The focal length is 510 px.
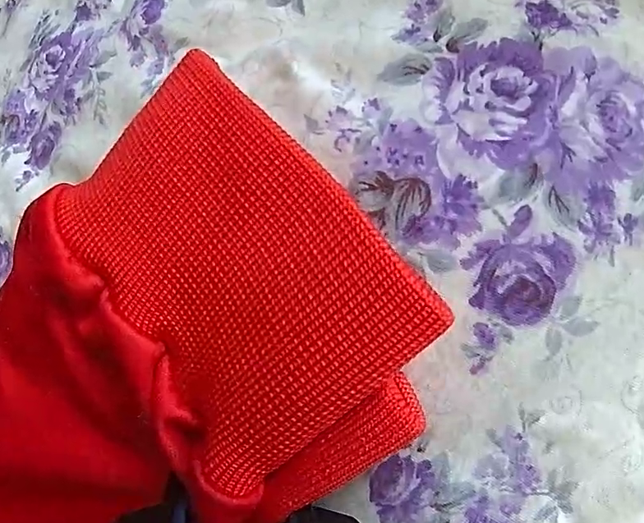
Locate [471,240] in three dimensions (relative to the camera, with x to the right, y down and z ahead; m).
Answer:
(0.029, -0.005, 0.094)

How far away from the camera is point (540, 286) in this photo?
8.7 cm

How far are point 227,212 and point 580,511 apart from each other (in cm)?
8.6

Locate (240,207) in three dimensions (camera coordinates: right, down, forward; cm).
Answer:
(-1.5, -1.0, 9.3)

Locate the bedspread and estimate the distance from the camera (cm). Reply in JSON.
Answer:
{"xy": [605, 280], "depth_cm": 8.2}

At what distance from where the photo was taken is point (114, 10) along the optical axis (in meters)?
0.15

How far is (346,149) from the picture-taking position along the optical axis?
0.357ft

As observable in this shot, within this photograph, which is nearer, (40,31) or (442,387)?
(442,387)

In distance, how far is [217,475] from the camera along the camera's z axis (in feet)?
0.29

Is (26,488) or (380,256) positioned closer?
(380,256)

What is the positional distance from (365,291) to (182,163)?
4.4 centimetres

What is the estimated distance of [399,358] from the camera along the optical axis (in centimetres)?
8.1

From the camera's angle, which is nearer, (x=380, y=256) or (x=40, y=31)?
(x=380, y=256)

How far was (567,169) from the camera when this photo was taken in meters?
0.09

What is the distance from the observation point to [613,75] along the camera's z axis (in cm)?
8.6

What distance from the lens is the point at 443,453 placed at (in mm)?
89

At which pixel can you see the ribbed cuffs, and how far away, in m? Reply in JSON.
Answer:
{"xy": [236, 247], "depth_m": 0.092}

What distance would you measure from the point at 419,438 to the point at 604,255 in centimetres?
4.9
